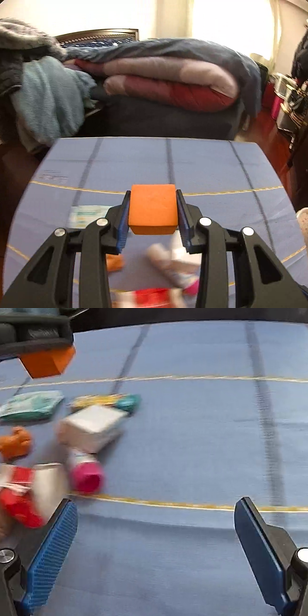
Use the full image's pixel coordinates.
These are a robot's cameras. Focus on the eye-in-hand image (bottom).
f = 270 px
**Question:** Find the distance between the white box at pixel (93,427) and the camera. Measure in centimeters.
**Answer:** 21.7 centimeters

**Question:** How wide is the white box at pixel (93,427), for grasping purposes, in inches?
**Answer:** 2.1 inches

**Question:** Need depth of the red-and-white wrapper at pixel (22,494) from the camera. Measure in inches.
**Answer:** 6.9 inches

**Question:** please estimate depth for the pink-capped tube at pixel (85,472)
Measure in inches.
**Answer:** 7.9 inches

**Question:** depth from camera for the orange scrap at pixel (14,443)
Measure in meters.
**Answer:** 0.251 meters

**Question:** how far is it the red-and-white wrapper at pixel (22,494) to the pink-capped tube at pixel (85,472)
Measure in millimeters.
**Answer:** 53 millimeters

